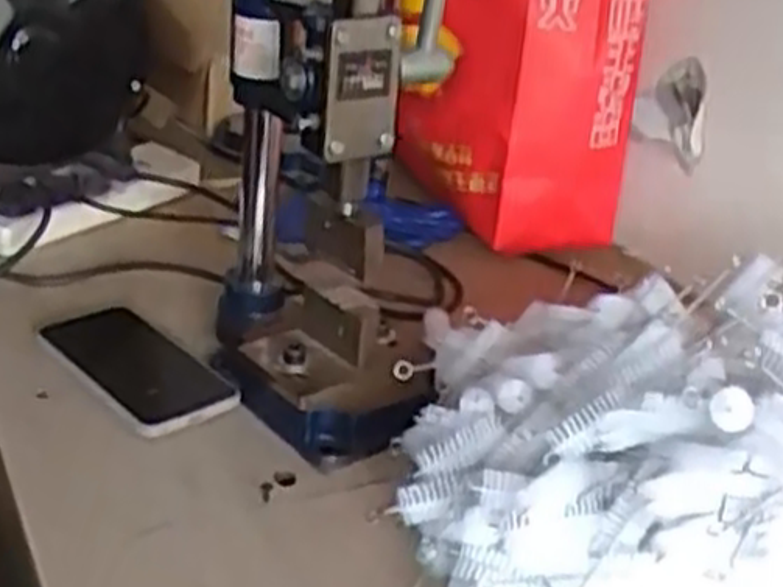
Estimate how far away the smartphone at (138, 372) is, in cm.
77.1
